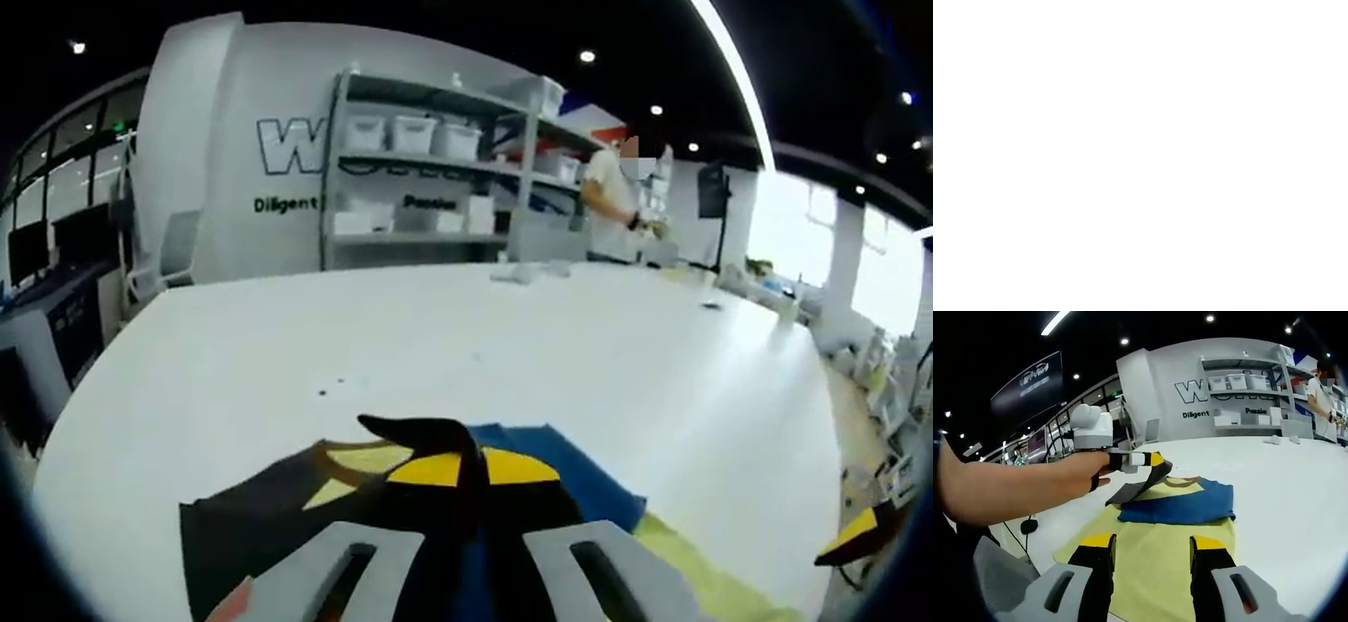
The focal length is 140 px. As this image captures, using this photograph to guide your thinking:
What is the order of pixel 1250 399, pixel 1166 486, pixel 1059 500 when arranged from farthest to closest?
pixel 1250 399 > pixel 1166 486 > pixel 1059 500

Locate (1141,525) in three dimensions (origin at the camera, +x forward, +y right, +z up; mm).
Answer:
(301, -15, -121)

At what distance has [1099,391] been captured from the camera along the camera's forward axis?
3396mm

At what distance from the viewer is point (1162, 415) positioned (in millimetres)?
2536

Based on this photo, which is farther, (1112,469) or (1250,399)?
(1250,399)

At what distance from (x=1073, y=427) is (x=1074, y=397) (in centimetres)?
503.6

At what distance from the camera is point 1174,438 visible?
2.773m

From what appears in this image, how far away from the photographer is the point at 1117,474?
2.225 feet

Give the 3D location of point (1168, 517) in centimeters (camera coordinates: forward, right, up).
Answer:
(30.1, 4.6, -10.2)

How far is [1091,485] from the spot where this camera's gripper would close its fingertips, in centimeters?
13.0

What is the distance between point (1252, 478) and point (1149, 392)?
250.2 cm

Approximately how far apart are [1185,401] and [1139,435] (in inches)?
46.13

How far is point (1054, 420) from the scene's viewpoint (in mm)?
4754

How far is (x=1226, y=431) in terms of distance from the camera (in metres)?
2.148

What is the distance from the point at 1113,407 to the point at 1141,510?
3832mm

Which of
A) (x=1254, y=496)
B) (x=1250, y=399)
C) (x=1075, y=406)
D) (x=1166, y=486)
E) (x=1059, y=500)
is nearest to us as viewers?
(x=1059, y=500)

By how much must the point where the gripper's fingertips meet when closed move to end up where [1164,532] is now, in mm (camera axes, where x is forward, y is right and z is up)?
(139, 23, -68)

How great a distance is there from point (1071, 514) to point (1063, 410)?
18.567ft

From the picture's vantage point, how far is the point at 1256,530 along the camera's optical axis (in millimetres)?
190

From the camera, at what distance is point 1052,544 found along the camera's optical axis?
270 millimetres

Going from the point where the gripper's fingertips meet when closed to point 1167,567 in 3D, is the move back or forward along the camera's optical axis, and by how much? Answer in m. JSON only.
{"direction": "forward", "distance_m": 0.060}

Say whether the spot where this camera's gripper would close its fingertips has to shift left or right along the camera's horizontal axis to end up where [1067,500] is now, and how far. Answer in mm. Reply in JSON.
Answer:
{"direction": "left", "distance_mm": 126}

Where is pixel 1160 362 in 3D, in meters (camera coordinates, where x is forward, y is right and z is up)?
(2.119, 0.239, 2.280)

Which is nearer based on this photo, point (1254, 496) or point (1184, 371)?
point (1254, 496)

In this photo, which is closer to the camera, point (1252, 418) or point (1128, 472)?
point (1128, 472)

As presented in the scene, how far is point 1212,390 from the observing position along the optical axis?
1.616m

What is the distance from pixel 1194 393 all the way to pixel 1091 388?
3123 mm
